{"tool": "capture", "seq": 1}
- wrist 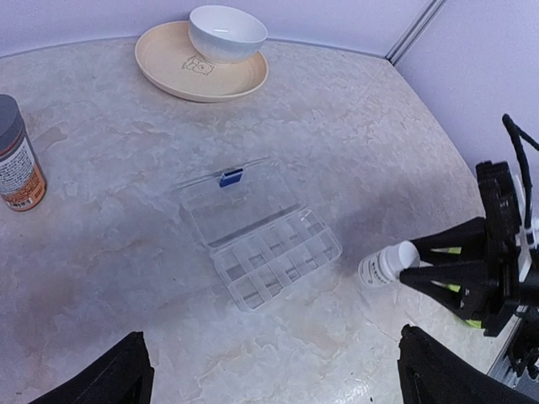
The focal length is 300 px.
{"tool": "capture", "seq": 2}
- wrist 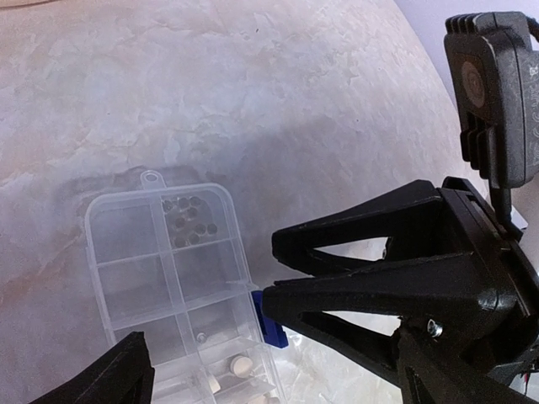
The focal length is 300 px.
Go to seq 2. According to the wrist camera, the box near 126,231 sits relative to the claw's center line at 2.1 centimetres up.
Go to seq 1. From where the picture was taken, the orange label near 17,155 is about 17.0 centimetres away.
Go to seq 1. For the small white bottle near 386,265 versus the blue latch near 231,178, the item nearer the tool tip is the small white bottle.
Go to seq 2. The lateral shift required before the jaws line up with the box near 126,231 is 6.6 centimetres left.
